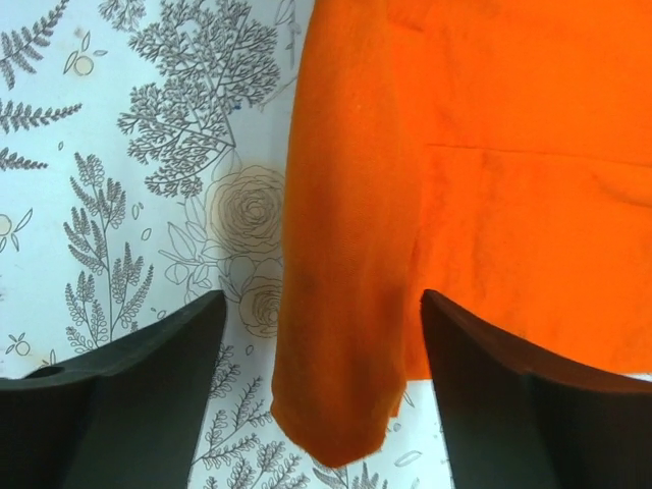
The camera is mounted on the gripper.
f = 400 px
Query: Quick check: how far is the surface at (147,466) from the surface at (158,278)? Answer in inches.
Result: 3.8
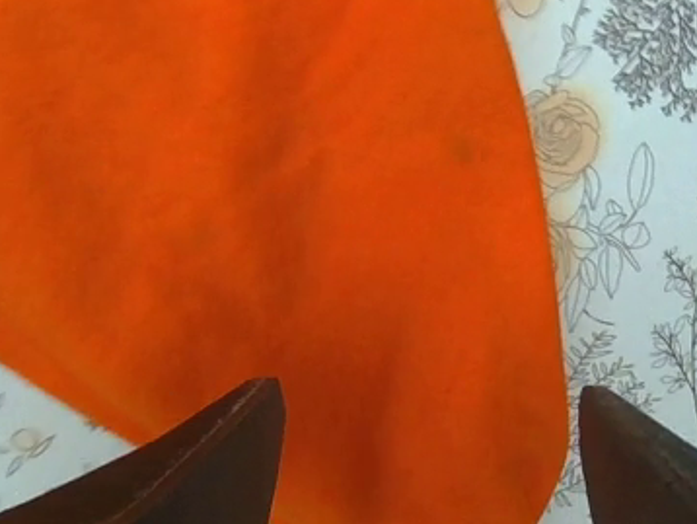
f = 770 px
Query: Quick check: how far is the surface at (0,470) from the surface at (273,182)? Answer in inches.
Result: 5.0
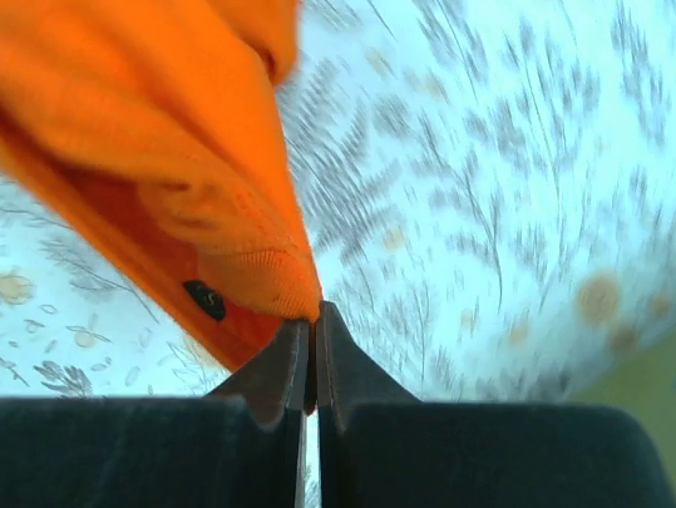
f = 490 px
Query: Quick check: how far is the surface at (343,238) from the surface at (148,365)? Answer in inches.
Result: 5.5
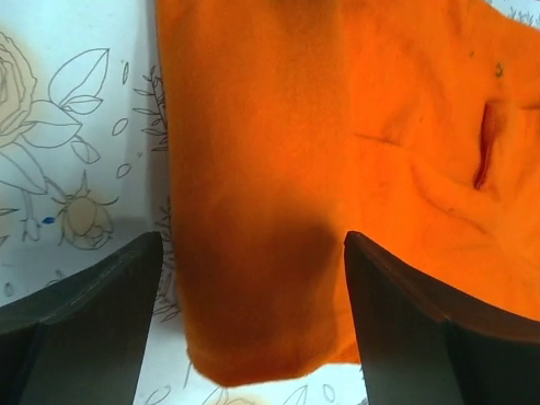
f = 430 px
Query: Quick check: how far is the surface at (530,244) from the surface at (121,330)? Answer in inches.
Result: 10.9
